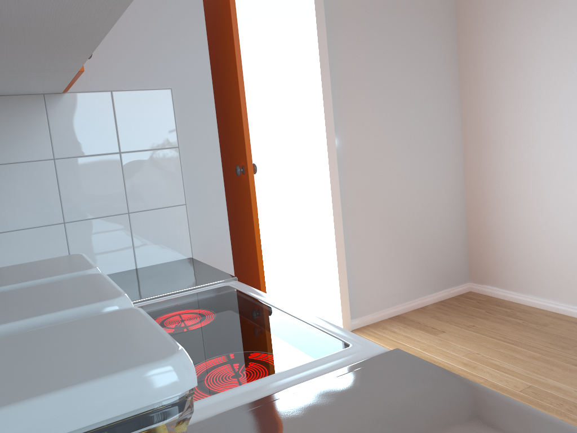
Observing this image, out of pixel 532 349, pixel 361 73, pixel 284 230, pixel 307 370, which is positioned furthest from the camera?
pixel 284 230

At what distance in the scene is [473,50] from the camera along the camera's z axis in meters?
3.35

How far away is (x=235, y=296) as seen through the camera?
117 centimetres

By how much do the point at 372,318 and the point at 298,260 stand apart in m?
6.58

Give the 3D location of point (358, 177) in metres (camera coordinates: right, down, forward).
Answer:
(0.53, -0.21, 3.12)

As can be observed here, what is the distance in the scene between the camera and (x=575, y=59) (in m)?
2.78

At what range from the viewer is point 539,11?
292 centimetres

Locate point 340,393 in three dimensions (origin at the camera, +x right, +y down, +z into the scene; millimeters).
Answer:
(90, 246, 674)

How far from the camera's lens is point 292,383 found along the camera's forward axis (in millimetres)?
724

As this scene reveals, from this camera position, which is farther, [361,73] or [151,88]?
[361,73]

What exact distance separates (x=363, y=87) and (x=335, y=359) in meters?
2.56

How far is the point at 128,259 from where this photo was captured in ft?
5.11

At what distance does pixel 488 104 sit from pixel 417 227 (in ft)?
3.07

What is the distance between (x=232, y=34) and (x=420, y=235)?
2.22 meters

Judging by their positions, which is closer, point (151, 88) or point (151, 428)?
point (151, 428)

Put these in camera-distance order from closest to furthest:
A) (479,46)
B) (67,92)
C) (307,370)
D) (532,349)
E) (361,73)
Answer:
(307,370) < (67,92) < (532,349) < (361,73) < (479,46)

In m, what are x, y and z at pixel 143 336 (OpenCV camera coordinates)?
(-0.06, 0.06, 0.22)

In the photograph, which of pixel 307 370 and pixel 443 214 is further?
pixel 443 214

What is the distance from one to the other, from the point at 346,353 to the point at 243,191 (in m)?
1.07

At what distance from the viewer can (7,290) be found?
1.16ft

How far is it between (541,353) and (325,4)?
225 cm

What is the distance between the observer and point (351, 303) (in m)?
3.16

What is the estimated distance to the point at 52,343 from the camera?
228mm
